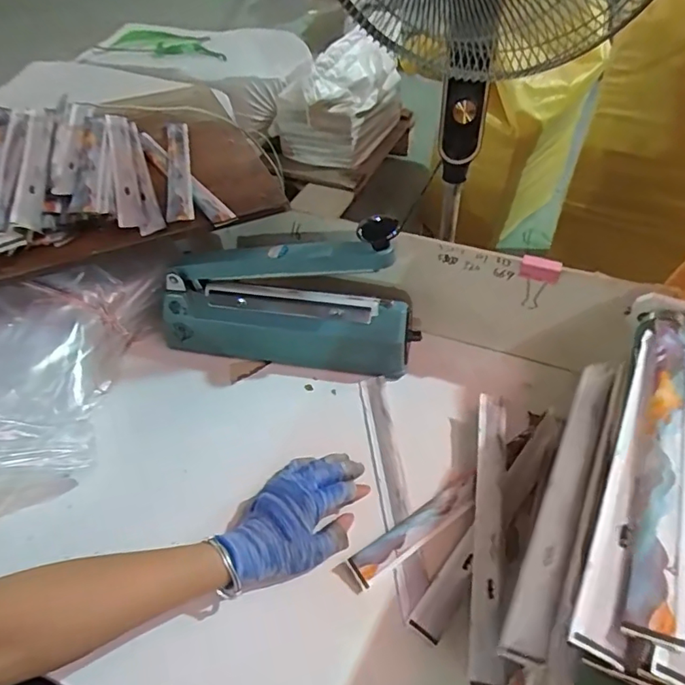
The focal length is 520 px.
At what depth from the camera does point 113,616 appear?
0.378m

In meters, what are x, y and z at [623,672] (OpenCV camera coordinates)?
(0.158, 0.186, 0.291)

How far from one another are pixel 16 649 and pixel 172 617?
0.512ft

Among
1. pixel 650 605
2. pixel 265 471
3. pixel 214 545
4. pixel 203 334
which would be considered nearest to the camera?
pixel 650 605

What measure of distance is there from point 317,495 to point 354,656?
13.7 cm

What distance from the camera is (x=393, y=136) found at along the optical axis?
193.1cm

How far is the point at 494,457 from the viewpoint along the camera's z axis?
53.9 centimetres

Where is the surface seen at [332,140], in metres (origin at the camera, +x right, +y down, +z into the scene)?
(-0.031, -0.625, 1.604)

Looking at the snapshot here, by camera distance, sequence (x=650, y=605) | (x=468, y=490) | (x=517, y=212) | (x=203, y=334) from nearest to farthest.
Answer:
(x=650, y=605), (x=468, y=490), (x=203, y=334), (x=517, y=212)

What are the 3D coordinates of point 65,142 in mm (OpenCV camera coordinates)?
(-368, -265, 687)

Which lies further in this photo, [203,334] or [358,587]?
[203,334]

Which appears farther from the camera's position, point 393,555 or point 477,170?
point 477,170

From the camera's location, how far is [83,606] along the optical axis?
36.0 centimetres

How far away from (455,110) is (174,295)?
1.475 ft

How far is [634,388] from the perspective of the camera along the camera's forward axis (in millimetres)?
420

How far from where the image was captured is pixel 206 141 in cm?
72.1

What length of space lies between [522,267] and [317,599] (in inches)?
15.75

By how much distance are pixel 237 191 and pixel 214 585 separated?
44.7 centimetres

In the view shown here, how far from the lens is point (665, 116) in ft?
3.348

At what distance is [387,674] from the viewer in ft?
1.411

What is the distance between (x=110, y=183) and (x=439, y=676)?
0.632m

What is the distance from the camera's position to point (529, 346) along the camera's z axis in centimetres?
64.0

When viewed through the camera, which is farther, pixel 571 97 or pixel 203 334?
pixel 571 97
